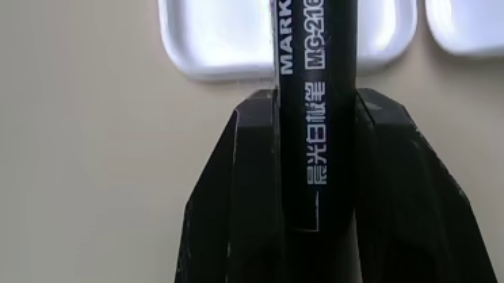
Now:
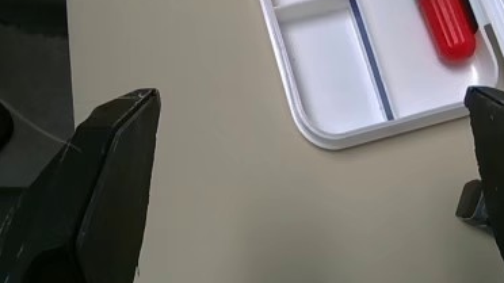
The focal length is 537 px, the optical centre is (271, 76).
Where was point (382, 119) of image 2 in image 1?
[270, 56]
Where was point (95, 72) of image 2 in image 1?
out of view
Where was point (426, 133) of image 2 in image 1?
hidden
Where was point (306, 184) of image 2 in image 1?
[165, 116]
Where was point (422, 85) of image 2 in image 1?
hidden
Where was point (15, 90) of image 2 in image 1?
out of view
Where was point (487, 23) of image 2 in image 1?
out of view
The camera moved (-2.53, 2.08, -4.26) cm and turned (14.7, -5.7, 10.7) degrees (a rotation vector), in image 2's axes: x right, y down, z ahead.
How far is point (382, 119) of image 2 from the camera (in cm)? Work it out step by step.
Same point in image 1: (270, 56)
Lens distortion: small
Corrected for the turn = (270, 56) rotated by (-14.7, 5.7, -10.7) degrees = (334, 191)
Shift in y = 191 - 119 = 72 px
Pixels from centre = 191 - 76 = 115 px
Depth = (focal length * move down - pixels from centre * move ahead) / shift = (537 * 2.08 - 115 * (-4.26)) / 72 = (1116.96 - (-489.9)) / 72 = 1606.86 / 72 = 22.3 cm
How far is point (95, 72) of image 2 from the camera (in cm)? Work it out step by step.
Same point in image 1: out of view, so can't triangulate
Depth ≈ 23.3 cm
